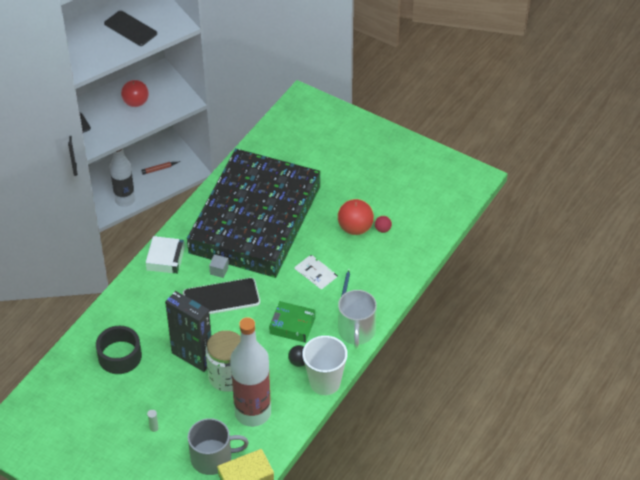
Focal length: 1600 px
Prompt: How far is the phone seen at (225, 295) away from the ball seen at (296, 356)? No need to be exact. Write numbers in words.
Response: Twenty-five centimetres.

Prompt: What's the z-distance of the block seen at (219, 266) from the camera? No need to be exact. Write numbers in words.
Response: Three hundred fifty-one centimetres.

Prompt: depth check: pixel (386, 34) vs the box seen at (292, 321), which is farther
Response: Pixel (386, 34).

